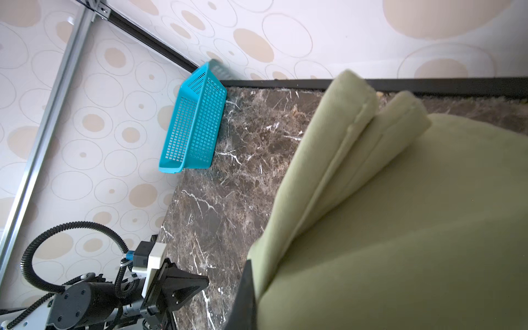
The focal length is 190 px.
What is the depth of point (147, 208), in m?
0.831
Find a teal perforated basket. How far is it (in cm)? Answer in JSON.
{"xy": [187, 151], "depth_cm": 54.6}
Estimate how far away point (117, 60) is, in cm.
63.3
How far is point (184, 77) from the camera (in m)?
0.772
